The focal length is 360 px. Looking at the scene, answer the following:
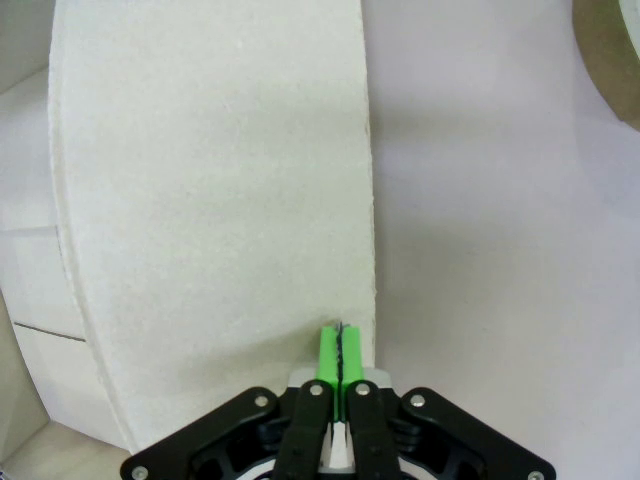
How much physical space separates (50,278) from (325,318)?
233 millimetres

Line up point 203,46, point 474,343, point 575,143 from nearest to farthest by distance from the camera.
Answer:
point 203,46, point 575,143, point 474,343

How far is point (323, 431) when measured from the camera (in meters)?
0.08

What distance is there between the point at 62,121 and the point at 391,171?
146 millimetres

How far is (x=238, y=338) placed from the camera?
13.5 cm

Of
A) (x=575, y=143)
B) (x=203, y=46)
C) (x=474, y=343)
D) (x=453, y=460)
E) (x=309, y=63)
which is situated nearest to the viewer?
(x=453, y=460)

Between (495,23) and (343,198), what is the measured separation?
12.7cm

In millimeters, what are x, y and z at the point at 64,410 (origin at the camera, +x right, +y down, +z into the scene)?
(-264, 167, 272)

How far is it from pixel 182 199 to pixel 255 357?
0.07 m

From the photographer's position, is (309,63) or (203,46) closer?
(203,46)

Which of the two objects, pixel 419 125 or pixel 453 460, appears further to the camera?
pixel 419 125

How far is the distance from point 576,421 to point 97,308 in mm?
299

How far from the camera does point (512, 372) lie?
0.626 ft

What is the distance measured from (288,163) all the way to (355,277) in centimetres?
5.9

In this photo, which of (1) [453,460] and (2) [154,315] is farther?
(2) [154,315]

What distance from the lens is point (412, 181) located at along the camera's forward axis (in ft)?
0.57

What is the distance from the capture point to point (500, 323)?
185 mm

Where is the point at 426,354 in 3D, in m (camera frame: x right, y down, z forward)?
(0.062, 0.062, 0.197)

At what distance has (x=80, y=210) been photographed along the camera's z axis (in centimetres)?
9.5

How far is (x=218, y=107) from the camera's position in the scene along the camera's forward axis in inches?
4.52

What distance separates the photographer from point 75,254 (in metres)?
0.10

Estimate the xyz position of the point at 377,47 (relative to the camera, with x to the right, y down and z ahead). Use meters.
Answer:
(0.028, -0.101, 0.159)

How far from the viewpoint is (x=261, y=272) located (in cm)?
13.4
